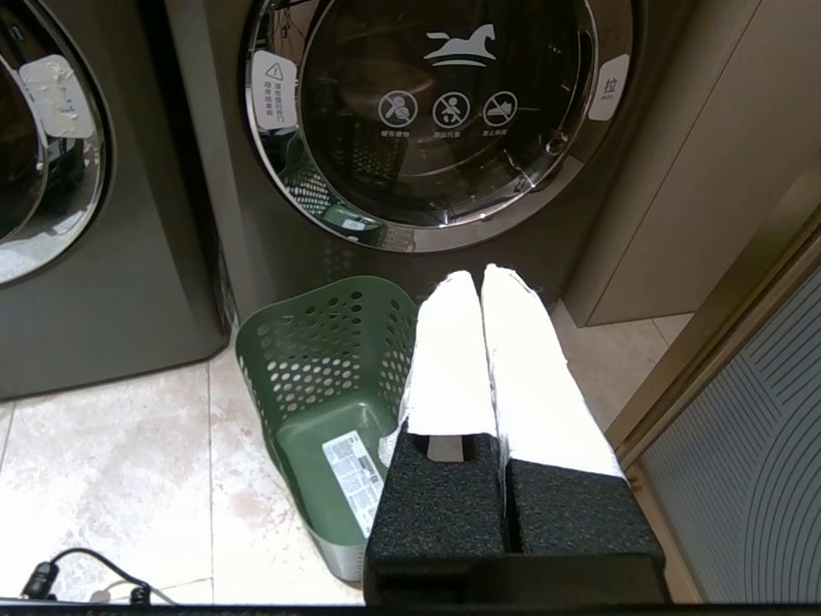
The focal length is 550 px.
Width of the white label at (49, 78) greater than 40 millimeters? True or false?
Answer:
true
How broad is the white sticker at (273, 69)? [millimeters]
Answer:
51 millimeters
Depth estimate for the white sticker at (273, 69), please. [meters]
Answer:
0.645 meters
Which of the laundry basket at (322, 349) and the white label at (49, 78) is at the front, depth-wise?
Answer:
the white label
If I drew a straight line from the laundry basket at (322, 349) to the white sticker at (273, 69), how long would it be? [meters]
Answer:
0.456 meters
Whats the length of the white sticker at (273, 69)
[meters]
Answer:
0.092 meters
